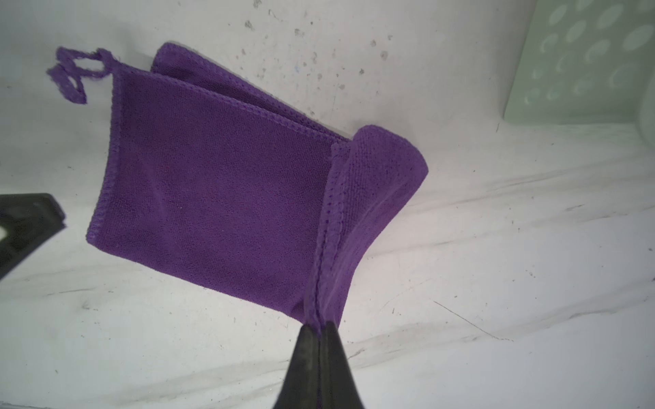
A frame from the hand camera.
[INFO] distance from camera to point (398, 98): 16.9cm
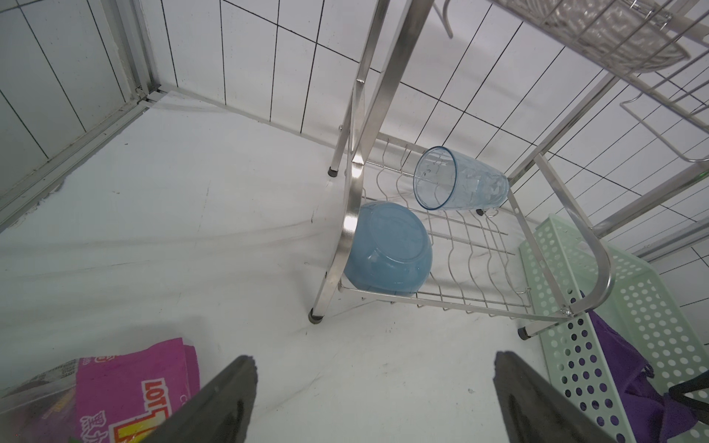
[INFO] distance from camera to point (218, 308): 25.1cm
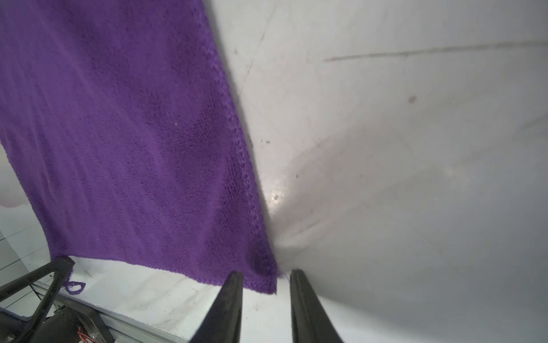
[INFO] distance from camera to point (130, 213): 13.6cm
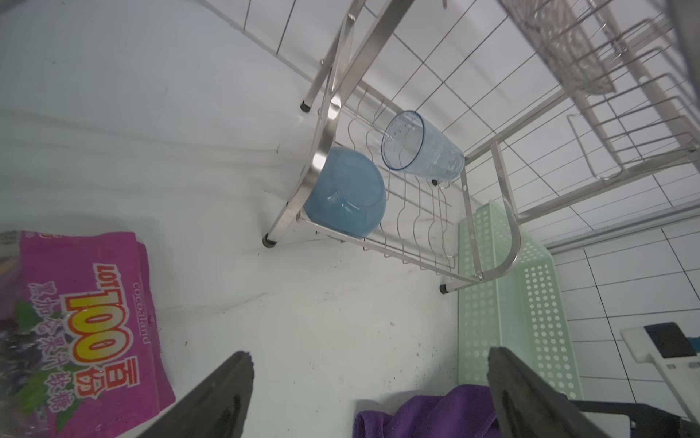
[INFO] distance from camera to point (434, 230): 49.8cm
